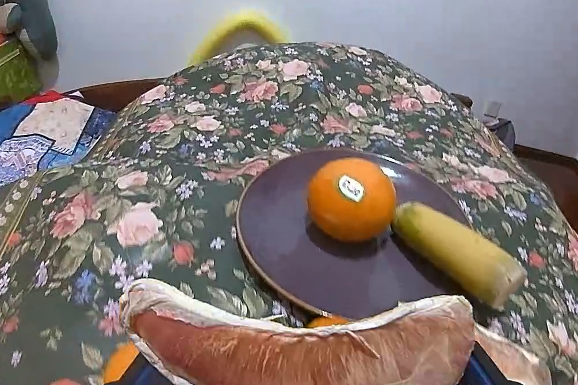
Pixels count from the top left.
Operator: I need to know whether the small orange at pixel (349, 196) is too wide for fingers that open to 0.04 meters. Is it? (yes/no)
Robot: Yes.
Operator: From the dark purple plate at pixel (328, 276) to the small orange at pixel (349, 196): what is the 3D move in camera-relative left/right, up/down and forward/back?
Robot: Right: 0.015 meters, up: 0.055 meters, back: 0.007 meters.
